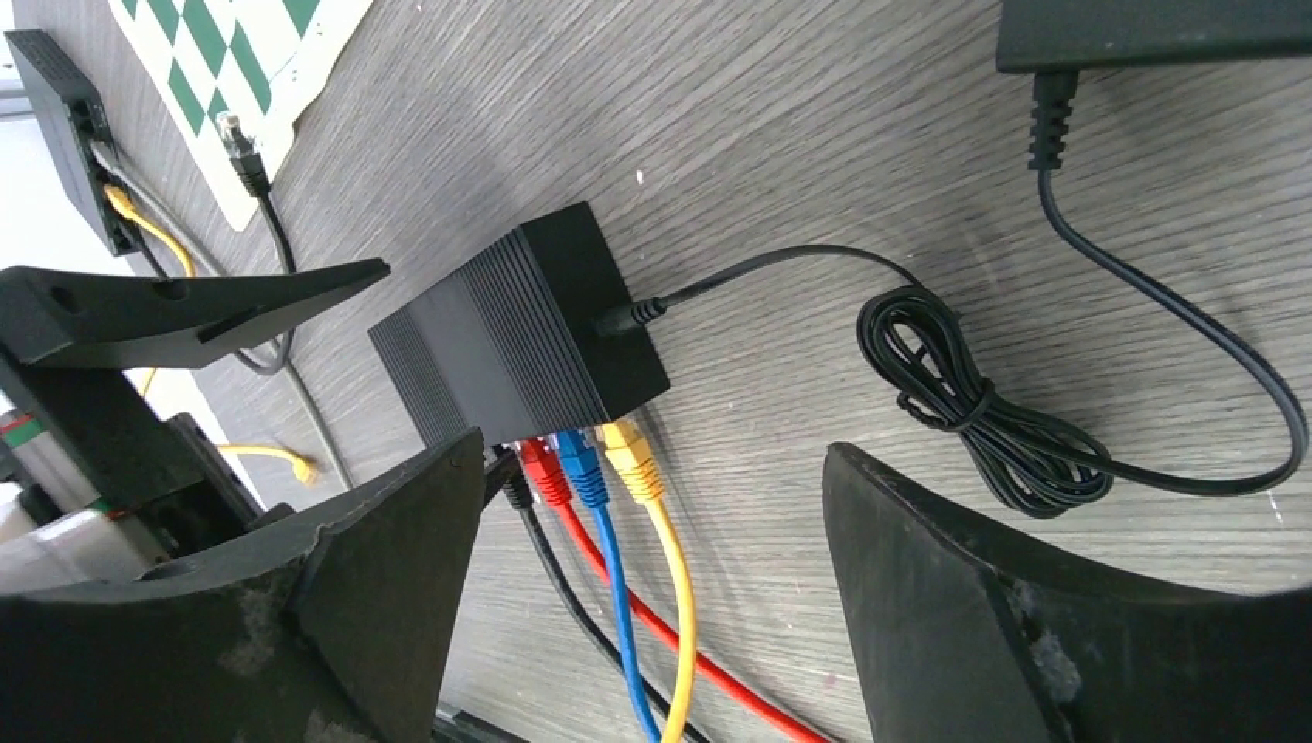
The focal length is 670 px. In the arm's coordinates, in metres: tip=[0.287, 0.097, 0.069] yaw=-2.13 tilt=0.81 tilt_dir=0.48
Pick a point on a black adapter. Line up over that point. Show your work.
Black adapter: pixel (503, 364)
Where the gripper would land: (785, 361)
Offset right in the picture ≈ -0.093 m
Offset up in the picture ≈ -0.023 m
Picture right, in the arm's axes = (cos(yaw), sin(yaw)) = (cos(-2.13), sin(-2.13)) = (-0.531, -0.848)
Picture up, in the arm's axes = (-sin(yaw), cos(yaw)) = (0.848, -0.531)
Move = offset right × picture right + offset up × picture up = -0.093 × (-0.531, -0.848) + (-0.023) × (0.848, -0.531) = (0.030, 0.091) m
Goal = tip + move = (0.287, 0.097) + (0.030, 0.091) = (0.317, 0.188) m
Distance to move = √(0.030² + 0.091²) = 0.096 m
Already lined up (within 0.02 m)? 0.096 ≥ 0.02, so no
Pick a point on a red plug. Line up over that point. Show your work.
Red plug: pixel (539, 460)
Where the gripper would land: (785, 361)
Offset right in the picture ≈ -0.094 m
Offset up in the picture ≈ -0.071 m
Picture right, in the arm's axes = (cos(yaw), sin(yaw)) = (cos(-2.13), sin(-2.13)) = (-0.531, -0.848)
Picture up, in the arm's axes = (-sin(yaw), cos(yaw)) = (0.848, -0.531)
Move = offset right × picture right + offset up × picture up = -0.094 × (-0.531, -0.848) + (-0.071) × (0.848, -0.531) = (-0.010, 0.117) m
Goal = tip + move = (0.287, 0.097) + (-0.010, 0.117) = (0.277, 0.214) m
Distance to move = √((-0.010)² + 0.117²) = 0.117 m
Already lined up (within 0.02 m)? 0.117 ≥ 0.02, so no
